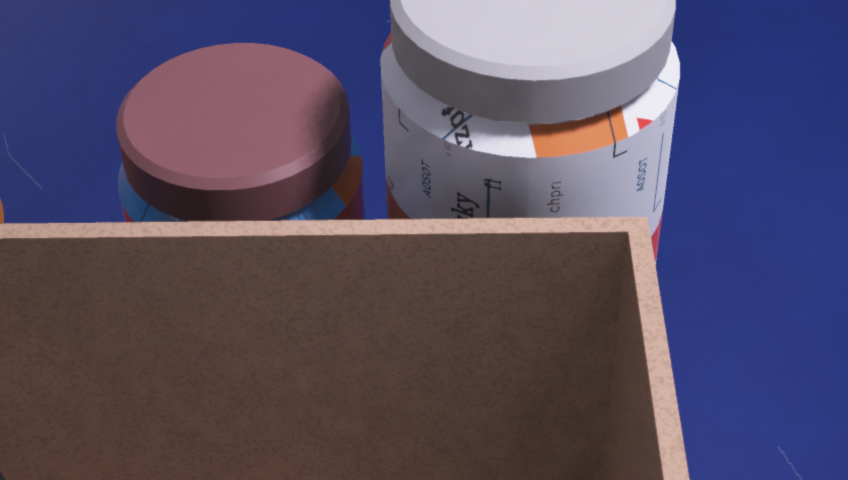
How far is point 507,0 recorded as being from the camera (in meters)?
0.315

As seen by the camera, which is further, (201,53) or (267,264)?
(201,53)

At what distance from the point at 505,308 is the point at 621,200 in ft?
0.117

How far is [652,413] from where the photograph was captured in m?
0.270

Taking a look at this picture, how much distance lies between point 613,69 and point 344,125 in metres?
0.080

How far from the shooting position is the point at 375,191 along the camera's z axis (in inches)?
19.41

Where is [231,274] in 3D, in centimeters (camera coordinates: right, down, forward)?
(-4.0, 0.7, 31.0)

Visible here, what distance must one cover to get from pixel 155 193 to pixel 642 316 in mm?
125

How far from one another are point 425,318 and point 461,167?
0.109ft

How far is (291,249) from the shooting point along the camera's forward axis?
305mm

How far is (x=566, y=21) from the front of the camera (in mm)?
309

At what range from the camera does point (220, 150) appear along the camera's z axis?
0.347m

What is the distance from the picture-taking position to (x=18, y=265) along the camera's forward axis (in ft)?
1.013

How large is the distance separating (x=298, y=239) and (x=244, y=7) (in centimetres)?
28.6

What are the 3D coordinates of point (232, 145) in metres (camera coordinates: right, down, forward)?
(-0.045, -0.022, 0.349)

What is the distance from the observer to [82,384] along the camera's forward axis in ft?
1.097

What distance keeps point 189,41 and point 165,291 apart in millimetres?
259

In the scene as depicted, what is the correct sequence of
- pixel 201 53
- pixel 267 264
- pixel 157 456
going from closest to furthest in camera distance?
pixel 267 264, pixel 157 456, pixel 201 53

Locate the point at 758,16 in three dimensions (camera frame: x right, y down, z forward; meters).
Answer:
(0.126, -0.084, 0.562)

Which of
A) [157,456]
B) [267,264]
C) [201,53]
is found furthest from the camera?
[201,53]

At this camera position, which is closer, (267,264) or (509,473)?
(267,264)

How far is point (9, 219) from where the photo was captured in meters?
0.486
